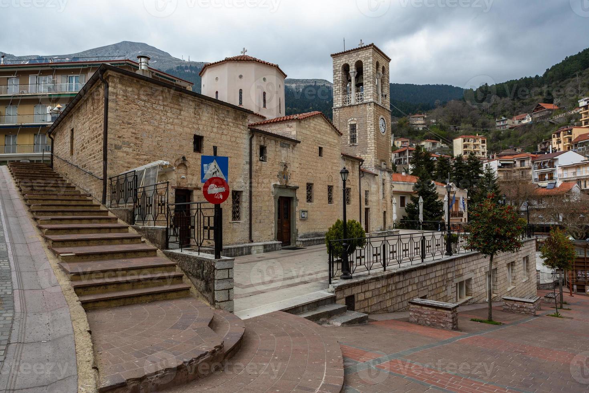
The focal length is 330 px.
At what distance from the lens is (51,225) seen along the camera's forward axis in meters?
7.50

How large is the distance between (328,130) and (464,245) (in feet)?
30.5

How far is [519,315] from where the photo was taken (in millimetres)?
12453

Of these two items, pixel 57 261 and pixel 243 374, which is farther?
pixel 57 261

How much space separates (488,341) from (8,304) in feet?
26.4

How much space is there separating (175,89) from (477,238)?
38.6 feet

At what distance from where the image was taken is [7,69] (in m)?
33.9

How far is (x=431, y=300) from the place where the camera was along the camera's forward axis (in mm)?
8336

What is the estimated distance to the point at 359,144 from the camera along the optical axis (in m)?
28.0

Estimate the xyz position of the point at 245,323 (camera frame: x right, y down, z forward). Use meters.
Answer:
(-0.81, 2.07, 5.47)

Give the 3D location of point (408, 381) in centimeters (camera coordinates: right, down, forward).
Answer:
(143, 230, 417)

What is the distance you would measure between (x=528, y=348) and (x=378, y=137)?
23.0m

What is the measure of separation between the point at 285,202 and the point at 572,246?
626 inches

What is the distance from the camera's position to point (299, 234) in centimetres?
1730

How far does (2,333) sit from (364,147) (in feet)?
86.5

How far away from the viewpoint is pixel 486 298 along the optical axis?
620 inches

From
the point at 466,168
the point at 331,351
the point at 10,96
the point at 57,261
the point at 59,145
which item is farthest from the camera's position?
the point at 466,168

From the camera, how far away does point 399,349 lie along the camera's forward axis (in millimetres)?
5414

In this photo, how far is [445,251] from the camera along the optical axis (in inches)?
562

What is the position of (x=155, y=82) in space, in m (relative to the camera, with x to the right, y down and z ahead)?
(-4.63, -3.80, 11.12)

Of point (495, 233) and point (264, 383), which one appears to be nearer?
point (264, 383)

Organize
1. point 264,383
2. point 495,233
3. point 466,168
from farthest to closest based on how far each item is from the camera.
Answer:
point 466,168
point 495,233
point 264,383

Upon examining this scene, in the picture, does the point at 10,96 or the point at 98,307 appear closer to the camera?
the point at 98,307
